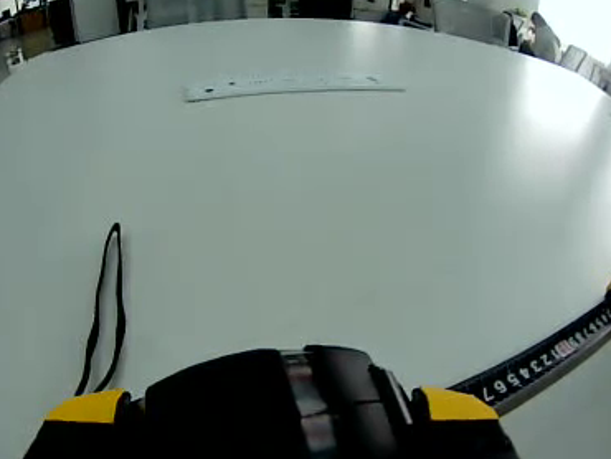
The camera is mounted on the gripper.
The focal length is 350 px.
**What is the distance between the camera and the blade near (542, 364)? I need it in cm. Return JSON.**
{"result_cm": 15}

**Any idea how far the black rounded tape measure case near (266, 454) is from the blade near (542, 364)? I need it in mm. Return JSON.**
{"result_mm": 171}

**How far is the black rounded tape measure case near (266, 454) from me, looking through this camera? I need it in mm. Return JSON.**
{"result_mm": 60}

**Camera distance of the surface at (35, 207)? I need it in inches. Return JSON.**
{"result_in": 9}

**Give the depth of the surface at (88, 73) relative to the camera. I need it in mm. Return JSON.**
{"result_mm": 480}

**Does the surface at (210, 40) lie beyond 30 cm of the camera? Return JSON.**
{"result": true}

